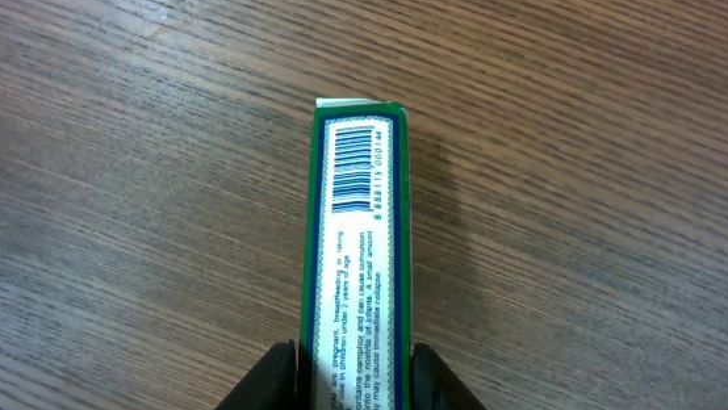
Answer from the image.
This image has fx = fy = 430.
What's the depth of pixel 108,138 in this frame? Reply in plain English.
The camera is 14.5 cm from pixel 108,138.
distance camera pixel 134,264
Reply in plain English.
15.0 cm from the camera.
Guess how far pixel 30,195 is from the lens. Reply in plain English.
The depth is 14.9 cm.
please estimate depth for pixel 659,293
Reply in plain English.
Around 14.4 cm.
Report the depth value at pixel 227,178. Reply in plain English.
Approximately 14.5 cm.
